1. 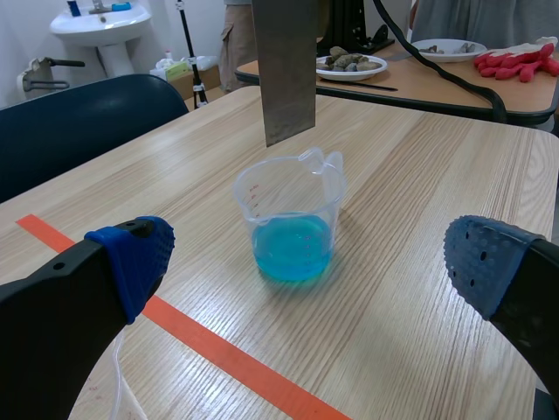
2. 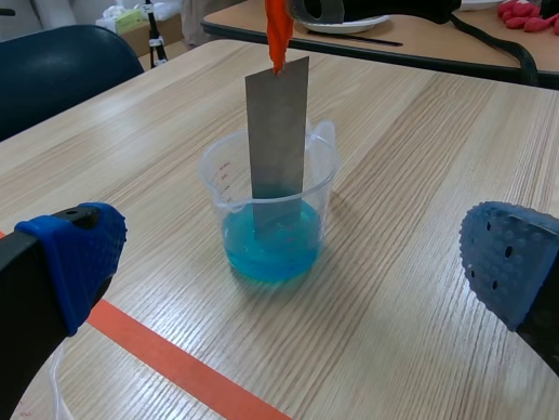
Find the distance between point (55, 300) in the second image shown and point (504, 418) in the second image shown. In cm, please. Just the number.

24

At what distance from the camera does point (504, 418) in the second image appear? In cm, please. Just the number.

23

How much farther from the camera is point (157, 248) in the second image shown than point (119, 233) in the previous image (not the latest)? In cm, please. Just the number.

26

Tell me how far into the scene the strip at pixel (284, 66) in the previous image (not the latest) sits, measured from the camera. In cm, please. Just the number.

21

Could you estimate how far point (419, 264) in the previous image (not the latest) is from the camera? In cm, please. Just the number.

32

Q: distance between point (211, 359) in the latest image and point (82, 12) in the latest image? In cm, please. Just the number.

244

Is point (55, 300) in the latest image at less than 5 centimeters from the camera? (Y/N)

N

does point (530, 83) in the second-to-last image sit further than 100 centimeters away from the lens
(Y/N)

N

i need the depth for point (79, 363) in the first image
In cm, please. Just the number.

7

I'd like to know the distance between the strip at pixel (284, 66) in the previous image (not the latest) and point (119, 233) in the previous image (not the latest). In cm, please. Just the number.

16

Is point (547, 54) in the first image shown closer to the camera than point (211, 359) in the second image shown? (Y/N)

N

